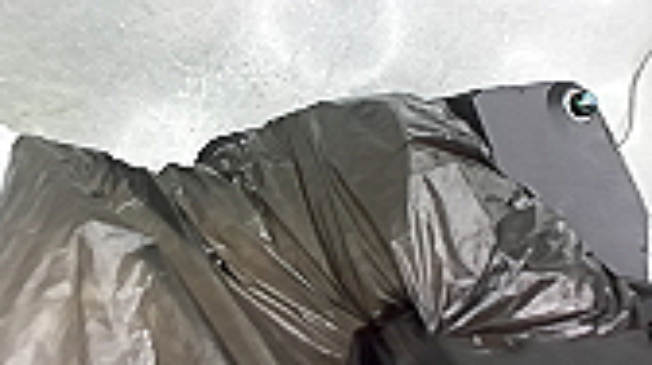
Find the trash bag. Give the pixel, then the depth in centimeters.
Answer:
(293, 215), 14.5 centimeters

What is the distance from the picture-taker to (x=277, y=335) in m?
0.128

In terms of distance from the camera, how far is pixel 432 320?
0.116 meters

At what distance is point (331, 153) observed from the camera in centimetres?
15.2

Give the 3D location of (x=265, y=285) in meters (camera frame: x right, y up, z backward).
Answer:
(-0.023, -0.039, -0.134)

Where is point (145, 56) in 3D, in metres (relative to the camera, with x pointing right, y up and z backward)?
(-0.372, 0.261, -0.726)

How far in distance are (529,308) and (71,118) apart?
31.60 inches

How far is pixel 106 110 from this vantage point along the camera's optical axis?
27.31 inches

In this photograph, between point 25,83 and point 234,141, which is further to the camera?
point 25,83

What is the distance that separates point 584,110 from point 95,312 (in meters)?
0.629

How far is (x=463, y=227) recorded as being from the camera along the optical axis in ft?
0.422

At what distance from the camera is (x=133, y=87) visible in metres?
0.712

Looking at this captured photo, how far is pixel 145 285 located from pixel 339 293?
0.230 ft

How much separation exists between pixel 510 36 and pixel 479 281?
1.076 metres

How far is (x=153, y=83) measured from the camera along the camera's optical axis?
72.3cm

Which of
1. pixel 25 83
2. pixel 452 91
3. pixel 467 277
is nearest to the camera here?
pixel 467 277

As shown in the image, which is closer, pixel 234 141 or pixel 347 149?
pixel 347 149

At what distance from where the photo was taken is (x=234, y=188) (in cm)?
16.1
